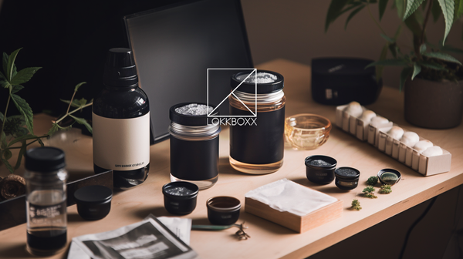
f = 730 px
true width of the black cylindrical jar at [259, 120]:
2.8 inches
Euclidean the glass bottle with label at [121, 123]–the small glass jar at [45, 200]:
6.3 inches
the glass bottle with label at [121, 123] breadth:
2.9 inches
